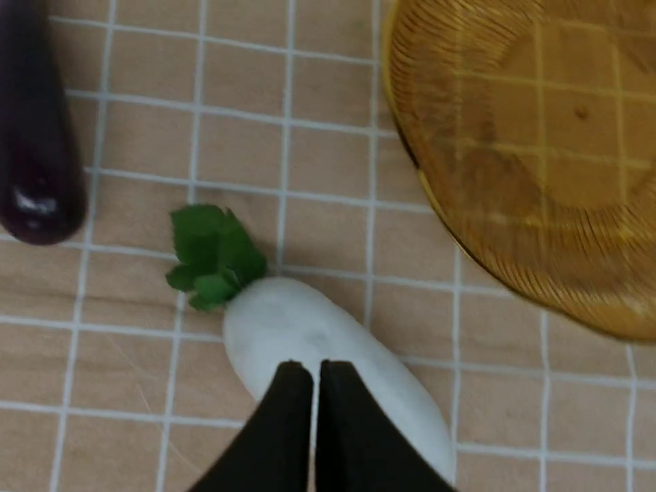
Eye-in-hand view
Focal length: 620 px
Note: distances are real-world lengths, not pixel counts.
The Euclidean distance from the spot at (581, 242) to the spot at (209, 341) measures 0.206 meters.
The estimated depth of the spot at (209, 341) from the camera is 0.302 meters.
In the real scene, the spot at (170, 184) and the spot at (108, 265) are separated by 0.052 meters, point to point.
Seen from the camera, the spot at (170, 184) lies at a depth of 0.315 meters.
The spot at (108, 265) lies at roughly 0.301 meters from the camera.
